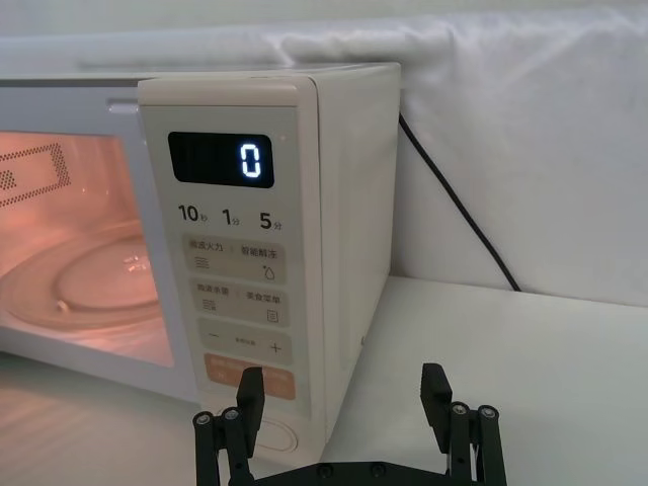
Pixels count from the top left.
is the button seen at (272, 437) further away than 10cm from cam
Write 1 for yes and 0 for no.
1

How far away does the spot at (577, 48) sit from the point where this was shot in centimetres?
The depth is 36cm.

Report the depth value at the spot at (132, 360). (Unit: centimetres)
Maybe 27cm.

